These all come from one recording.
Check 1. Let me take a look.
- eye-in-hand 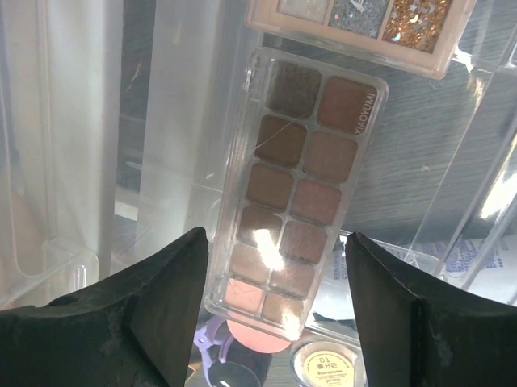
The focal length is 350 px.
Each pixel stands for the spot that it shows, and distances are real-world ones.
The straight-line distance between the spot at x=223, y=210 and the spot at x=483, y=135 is 0.153 m.
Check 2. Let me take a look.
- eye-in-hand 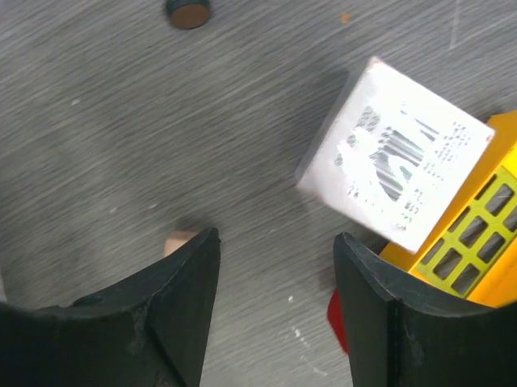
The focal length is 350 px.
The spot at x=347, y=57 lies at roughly 0.169 m from the camera.
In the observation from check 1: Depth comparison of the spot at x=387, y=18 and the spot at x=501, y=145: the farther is the spot at x=501, y=145.
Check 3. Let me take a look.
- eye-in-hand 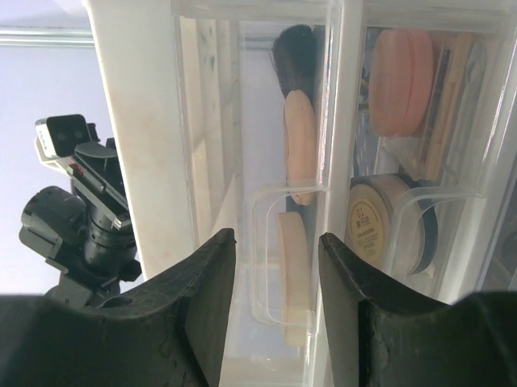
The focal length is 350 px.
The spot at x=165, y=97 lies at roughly 0.137 m from the camera.
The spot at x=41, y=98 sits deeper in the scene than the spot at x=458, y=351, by 0.738 m.
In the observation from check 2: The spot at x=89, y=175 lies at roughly 0.188 m from the camera.
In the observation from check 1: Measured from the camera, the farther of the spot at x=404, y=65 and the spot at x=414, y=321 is the spot at x=404, y=65.
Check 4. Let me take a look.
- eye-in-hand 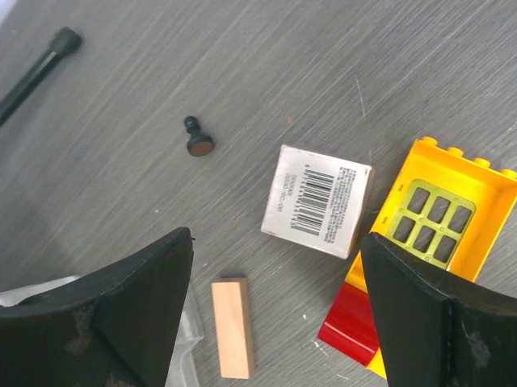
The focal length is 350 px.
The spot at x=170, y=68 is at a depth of 0.301 m.
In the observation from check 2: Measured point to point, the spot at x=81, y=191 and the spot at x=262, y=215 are 0.096 m apart.
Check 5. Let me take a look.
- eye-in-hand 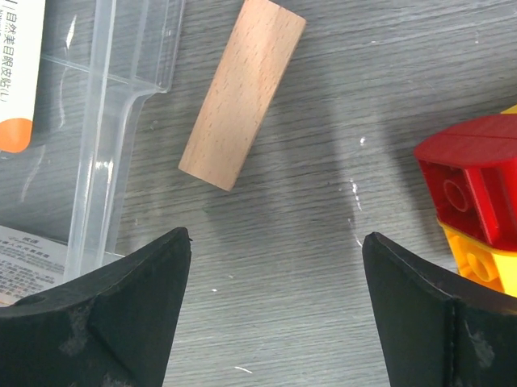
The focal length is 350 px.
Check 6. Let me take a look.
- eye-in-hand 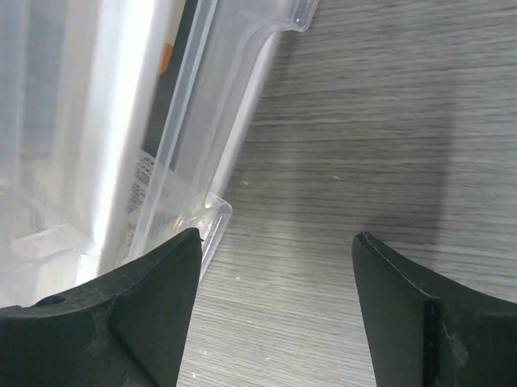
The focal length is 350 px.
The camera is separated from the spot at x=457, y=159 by 0.123 m.
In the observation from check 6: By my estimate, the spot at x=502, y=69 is 0.110 m from the camera.
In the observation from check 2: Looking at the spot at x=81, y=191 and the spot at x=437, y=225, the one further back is the spot at x=81, y=191.
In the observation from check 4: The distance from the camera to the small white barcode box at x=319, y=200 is 0.208 m.
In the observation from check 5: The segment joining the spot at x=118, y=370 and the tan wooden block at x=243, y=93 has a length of 0.102 m.
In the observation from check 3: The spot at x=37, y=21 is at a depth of 0.719 m.
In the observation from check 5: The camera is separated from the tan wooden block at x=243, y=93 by 0.139 m.
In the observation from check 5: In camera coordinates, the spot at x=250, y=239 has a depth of 0.170 m.
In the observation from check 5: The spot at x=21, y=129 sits 0.150 m from the camera.
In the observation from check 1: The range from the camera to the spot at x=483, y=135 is 0.190 m.
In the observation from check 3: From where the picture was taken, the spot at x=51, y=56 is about 0.772 m away.
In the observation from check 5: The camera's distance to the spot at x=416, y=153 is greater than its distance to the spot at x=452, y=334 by 0.069 m.
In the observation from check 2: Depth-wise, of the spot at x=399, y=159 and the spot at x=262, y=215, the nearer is the spot at x=399, y=159.
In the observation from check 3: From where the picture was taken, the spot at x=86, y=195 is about 0.345 m away.
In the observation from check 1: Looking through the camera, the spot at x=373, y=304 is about 0.102 m away.
